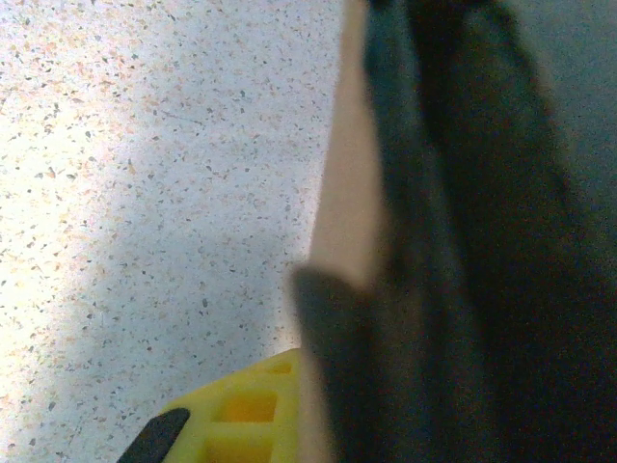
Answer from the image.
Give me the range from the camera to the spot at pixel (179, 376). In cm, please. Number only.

23

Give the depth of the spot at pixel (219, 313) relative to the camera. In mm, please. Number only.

242

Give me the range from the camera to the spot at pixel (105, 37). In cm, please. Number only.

22

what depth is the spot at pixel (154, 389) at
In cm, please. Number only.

22

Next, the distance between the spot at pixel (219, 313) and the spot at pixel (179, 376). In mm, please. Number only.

44

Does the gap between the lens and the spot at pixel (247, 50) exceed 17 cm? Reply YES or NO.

YES

